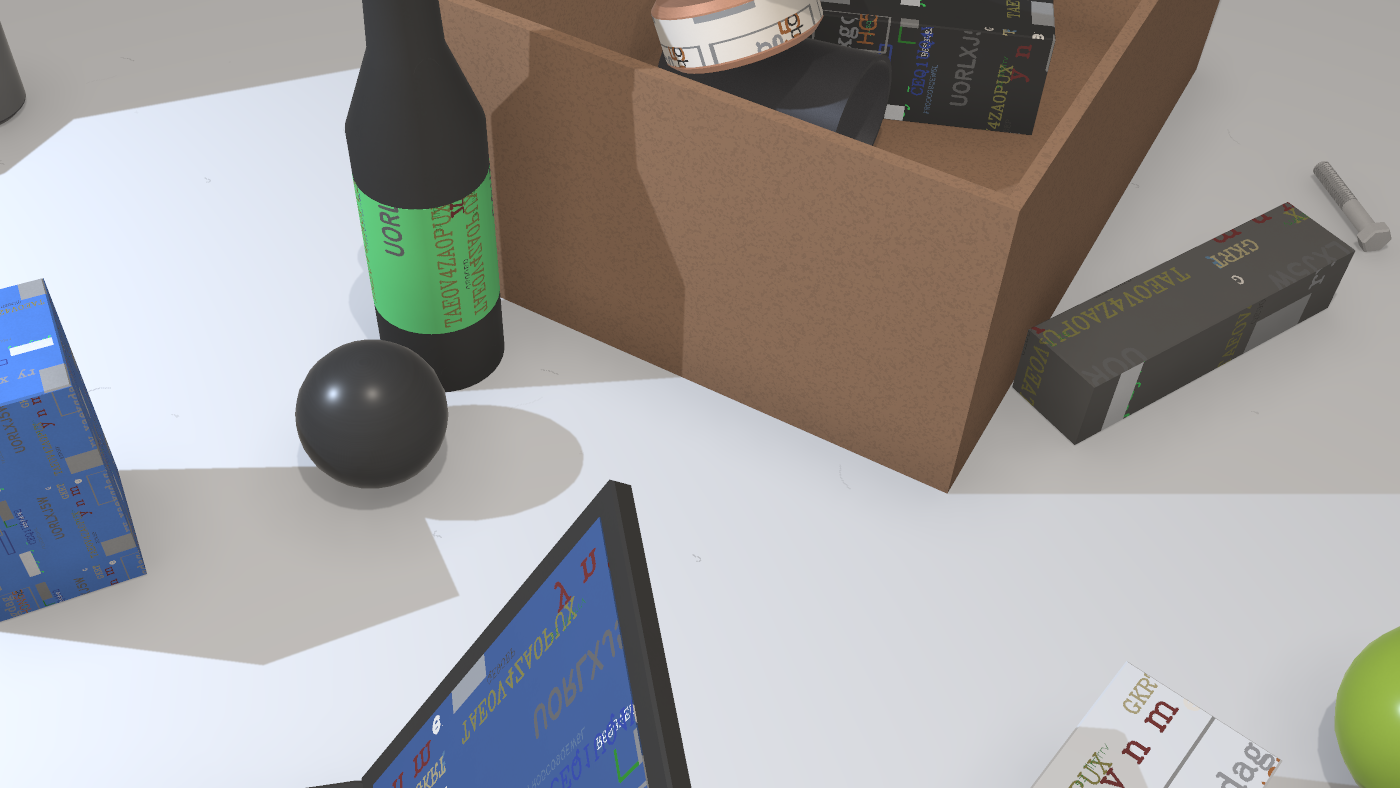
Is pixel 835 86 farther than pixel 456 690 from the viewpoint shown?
Yes

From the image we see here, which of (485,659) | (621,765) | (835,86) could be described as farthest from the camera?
(835,86)

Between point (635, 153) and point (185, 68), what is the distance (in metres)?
0.382

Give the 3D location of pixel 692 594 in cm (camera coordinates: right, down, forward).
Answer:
(-0.3, 8.7, 64.1)

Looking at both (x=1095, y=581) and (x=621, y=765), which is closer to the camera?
(x=621, y=765)

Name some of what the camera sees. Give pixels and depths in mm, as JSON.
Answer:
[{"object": "box", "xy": [953, 56], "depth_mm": 837}]

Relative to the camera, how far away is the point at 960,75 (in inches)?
33.29

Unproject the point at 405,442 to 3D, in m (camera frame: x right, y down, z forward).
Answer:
(-0.127, 0.021, 0.636)

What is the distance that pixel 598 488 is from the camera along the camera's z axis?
67.9 cm

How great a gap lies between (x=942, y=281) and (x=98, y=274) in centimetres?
44.0

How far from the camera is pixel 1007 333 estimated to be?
65.6 centimetres

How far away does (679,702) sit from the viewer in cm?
60.4

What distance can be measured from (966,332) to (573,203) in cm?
19.5

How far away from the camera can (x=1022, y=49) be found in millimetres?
828

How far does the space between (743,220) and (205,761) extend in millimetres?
311

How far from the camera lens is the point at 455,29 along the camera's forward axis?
0.652m

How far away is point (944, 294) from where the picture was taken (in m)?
0.607

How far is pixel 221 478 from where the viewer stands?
2.213ft
